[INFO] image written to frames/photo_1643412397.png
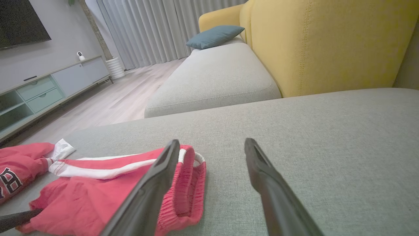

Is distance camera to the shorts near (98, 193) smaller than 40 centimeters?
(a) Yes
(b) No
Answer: a
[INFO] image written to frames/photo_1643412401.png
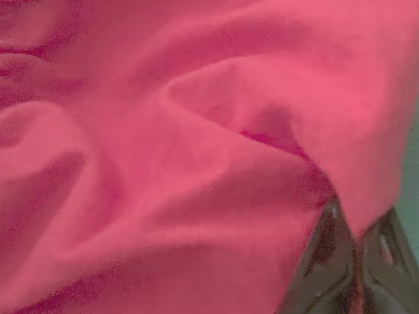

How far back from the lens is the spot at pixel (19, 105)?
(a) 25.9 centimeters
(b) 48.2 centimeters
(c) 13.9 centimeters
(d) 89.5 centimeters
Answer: c
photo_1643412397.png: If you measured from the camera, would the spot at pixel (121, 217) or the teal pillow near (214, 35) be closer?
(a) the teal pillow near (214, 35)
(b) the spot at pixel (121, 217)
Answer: b
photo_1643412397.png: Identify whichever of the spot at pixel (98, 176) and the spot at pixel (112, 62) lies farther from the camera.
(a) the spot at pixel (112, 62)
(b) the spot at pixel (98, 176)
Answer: a
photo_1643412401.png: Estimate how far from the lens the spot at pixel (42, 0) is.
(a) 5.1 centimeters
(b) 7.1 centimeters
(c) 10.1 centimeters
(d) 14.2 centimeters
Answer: d
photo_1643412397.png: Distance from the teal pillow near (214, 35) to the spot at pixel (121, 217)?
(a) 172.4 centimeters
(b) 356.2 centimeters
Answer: a
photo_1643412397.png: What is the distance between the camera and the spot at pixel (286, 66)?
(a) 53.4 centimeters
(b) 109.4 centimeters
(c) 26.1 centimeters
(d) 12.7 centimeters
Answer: a
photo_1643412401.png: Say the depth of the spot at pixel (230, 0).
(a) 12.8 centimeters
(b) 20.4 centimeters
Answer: a
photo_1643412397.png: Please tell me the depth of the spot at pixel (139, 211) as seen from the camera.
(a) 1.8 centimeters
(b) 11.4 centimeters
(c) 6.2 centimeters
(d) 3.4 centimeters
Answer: c
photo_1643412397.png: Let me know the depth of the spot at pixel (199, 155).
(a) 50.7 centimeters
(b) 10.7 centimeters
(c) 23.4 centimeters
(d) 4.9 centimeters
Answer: c
